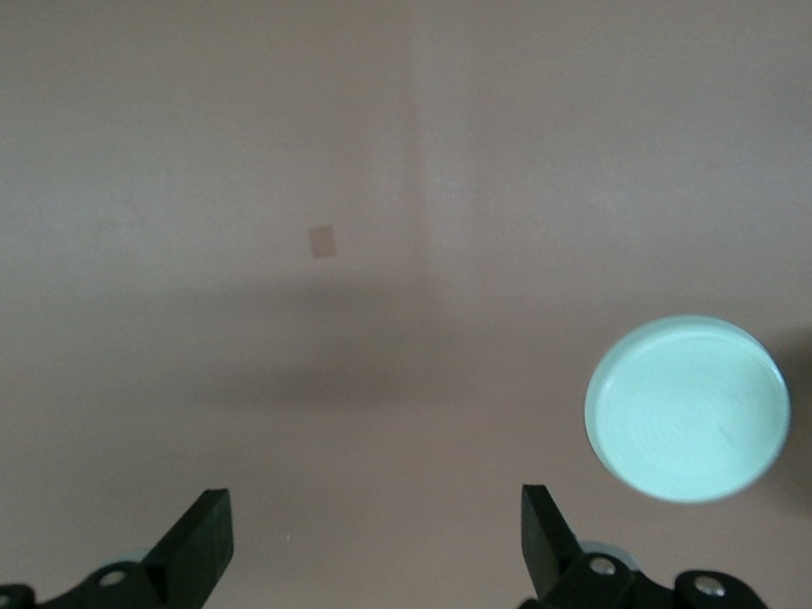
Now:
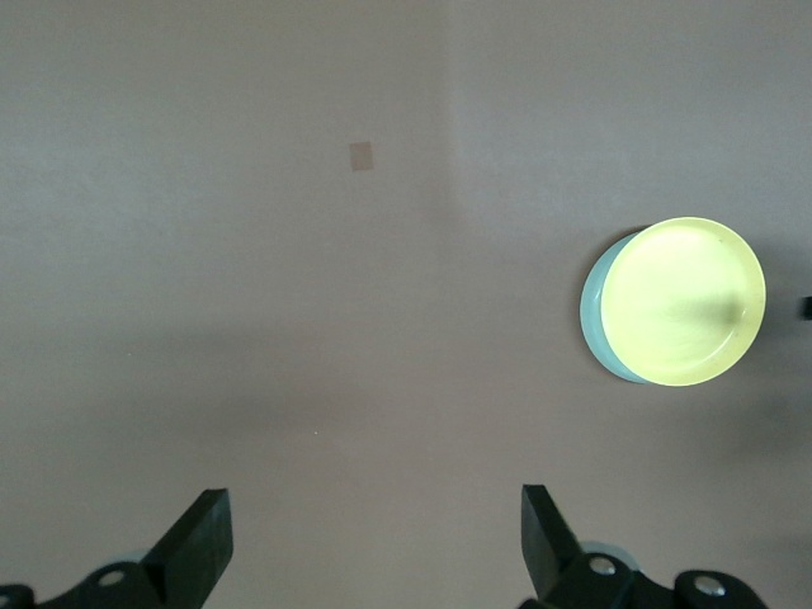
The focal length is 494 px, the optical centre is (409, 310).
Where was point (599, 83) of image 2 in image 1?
[602, 144]
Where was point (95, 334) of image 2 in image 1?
[66, 428]
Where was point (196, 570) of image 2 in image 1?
on the gripper
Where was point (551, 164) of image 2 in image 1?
[544, 243]
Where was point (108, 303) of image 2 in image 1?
[76, 398]
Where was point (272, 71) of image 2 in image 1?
[223, 153]
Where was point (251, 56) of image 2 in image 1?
[202, 138]
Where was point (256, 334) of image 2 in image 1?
[222, 432]
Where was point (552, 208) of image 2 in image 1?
[547, 295]
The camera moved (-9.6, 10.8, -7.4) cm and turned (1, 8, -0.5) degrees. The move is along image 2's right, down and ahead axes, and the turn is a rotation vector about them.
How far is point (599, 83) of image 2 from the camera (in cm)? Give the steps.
Same point in image 1: (602, 144)
Lens distortion: small
With the camera's turn undone = (602, 144) rotated by (-1, -8, 0.5) degrees = (527, 162)
Parallax in y = 162 - 83 = 79 px
Pixels from centre = 162 - 310 = -148 px
Depth = (focal length · move down - pixels from centre · move ahead) / parallax = (494 · 10.8 - (-148) · (-7.4)) / 79 = (5335.2 - 1095.2) / 79 = 4240 / 79 = 53.7 cm
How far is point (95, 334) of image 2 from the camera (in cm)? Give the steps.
Same point in image 1: (66, 428)
Lens distortion: small
With the camera's turn undone = (66, 428) rotated by (-1, -8, 0.5) degrees = (-51, 448)
Parallax in x = -51 - 95 = -146 px
Pixels from centre = -51 - 409 = -460 px
Depth = (focal length · move right - pixels from centre · move ahead) / parallax = (494 · (-9.6) - (-460) · (-7.4)) / (-146) = (-4742.4 - 3404) / (-146) = -8146.4 / (-146) = 55.8 cm
